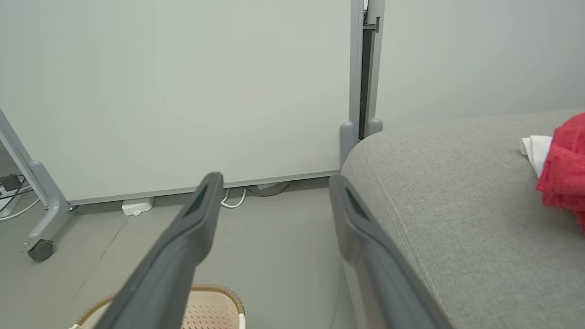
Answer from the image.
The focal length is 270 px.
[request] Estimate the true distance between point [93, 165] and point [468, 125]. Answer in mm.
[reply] 970 millimeters
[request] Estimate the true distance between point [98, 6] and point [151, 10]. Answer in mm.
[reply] 121 millimeters
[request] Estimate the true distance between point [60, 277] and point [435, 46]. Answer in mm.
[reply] 1165 millimeters
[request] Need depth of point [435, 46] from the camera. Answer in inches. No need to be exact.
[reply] 27 inches
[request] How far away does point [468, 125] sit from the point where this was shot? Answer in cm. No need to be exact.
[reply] 45 centimeters
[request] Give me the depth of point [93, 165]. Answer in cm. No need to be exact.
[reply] 79 centimeters
